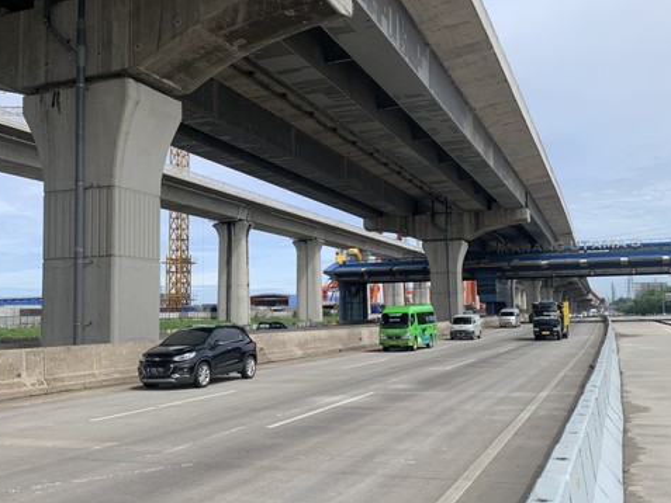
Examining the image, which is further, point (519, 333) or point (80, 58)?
point (519, 333)

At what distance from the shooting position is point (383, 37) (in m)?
20.4

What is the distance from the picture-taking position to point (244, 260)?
2836 inches

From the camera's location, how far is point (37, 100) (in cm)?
2085

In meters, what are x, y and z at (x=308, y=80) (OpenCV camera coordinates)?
(-1.01, -6.50, 24.59)

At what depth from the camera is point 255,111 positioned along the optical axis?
2950 cm

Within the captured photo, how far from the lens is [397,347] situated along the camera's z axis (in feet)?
109

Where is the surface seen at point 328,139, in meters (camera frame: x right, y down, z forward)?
(-0.36, -6.01, 34.70)

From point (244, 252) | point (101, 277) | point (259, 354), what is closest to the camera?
point (101, 277)

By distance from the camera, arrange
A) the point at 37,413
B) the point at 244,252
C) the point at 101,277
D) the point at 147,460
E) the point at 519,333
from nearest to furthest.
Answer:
the point at 147,460 < the point at 37,413 < the point at 101,277 < the point at 519,333 < the point at 244,252

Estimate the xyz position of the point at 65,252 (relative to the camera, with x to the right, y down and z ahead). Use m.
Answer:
(-8.30, 0.02, 20.23)

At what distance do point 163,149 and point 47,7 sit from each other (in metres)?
5.63

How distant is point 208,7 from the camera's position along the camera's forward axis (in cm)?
1792

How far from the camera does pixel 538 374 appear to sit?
1894 cm

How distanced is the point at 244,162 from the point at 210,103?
31.6 feet

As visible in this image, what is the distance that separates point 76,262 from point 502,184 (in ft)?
101

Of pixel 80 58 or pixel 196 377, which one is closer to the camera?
pixel 196 377

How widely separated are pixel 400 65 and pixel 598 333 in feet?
106

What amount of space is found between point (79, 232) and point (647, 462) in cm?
1668

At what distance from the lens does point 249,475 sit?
7.33 meters

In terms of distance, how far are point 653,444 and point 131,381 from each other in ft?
46.8

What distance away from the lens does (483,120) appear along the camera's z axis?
3300 centimetres

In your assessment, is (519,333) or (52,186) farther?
(519,333)
